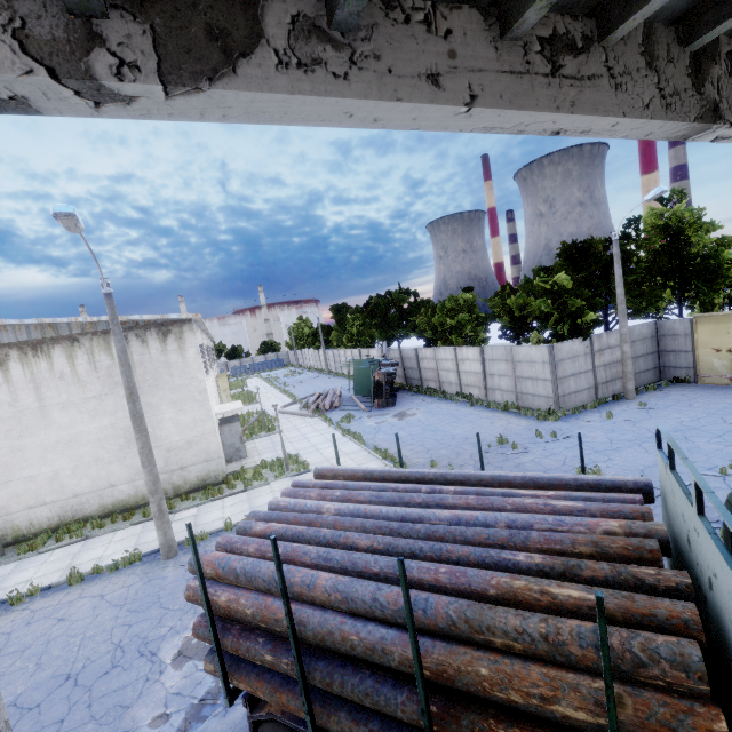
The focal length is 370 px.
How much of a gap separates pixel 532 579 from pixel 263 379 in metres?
64.8

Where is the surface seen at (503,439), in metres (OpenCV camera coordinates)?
(6.17, 3.30, 16.39)

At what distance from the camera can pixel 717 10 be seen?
3029 mm

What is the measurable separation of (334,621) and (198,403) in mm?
15193

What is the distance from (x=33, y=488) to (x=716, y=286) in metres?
36.5

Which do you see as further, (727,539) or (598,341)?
(598,341)

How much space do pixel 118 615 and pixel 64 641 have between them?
1.10m

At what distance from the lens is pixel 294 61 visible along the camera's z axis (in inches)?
80.4

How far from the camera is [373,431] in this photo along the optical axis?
869 inches

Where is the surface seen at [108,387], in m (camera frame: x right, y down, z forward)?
(-11.08, 0.91, 15.73)

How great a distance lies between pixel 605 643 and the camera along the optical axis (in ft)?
8.08

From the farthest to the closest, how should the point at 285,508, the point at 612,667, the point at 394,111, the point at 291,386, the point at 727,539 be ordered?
the point at 291,386, the point at 285,508, the point at 727,539, the point at 612,667, the point at 394,111

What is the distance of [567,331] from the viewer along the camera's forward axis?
21.2 meters

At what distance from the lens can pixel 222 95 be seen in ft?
6.42

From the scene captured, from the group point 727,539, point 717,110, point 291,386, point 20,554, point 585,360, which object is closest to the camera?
point 717,110

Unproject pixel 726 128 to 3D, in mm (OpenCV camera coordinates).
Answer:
(3599, -2367, 3650)

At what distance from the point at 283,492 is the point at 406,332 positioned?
35.6 meters

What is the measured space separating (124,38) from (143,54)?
0.31 feet

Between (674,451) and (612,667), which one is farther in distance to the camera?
(674,451)

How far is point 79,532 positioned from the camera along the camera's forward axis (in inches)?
561

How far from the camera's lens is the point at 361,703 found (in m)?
3.75

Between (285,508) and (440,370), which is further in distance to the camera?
(440,370)

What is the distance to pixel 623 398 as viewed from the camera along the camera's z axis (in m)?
20.3
